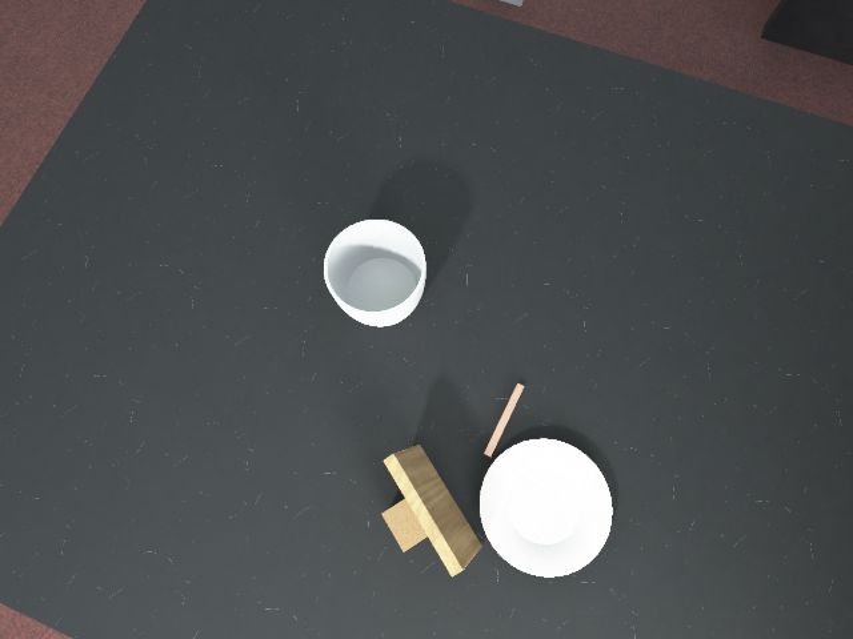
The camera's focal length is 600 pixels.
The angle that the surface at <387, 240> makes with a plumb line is 6°.
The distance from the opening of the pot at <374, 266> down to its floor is 8.8 cm.
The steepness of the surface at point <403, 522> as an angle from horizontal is 0°.
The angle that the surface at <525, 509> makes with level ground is 0°.
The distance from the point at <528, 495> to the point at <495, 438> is 7.6 cm.
